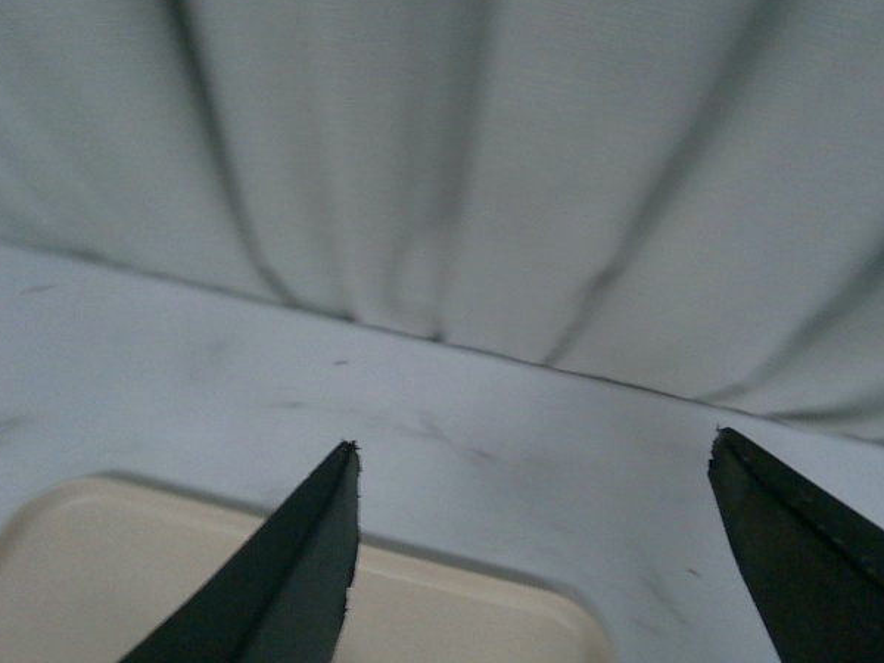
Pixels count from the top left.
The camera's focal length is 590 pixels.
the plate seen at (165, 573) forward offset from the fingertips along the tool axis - 109 mm
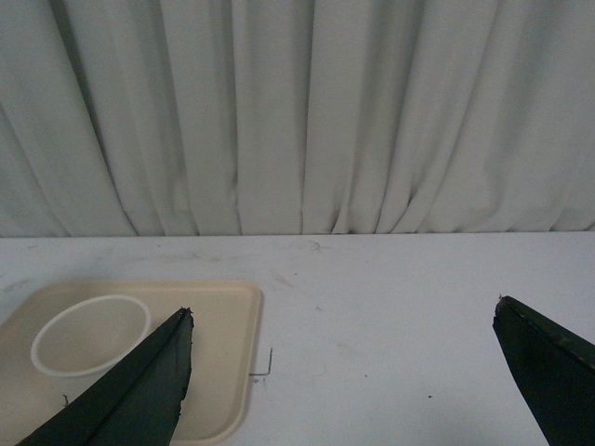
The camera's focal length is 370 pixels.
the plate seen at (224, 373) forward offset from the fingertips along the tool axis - 185 mm
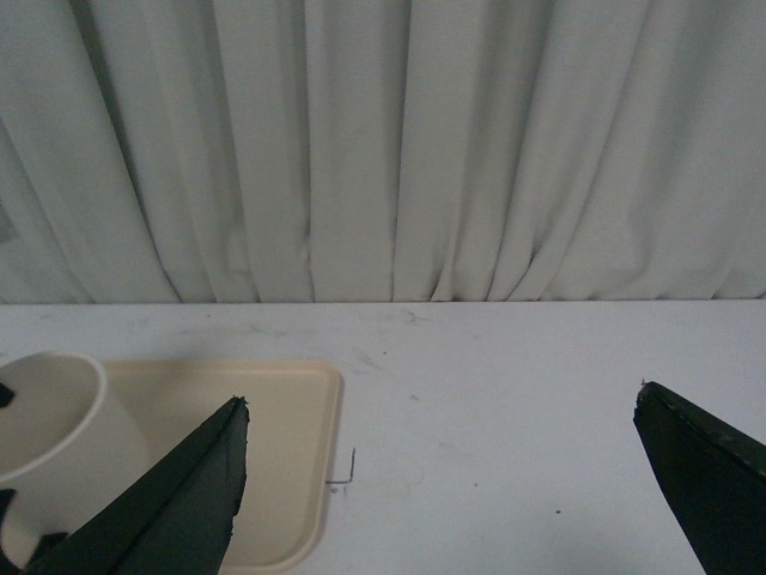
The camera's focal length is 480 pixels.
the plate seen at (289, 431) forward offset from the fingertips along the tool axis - 239 mm
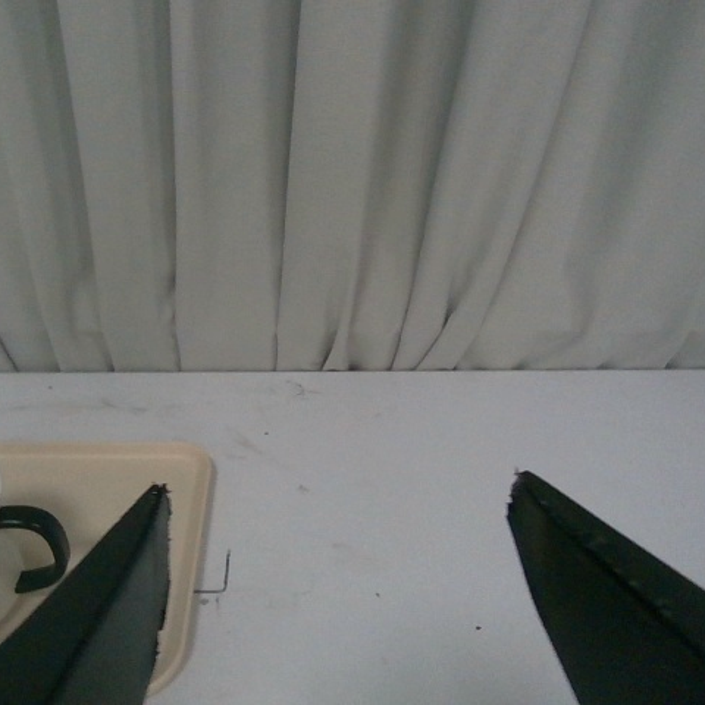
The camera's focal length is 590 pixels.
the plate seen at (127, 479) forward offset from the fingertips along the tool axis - 296 mm
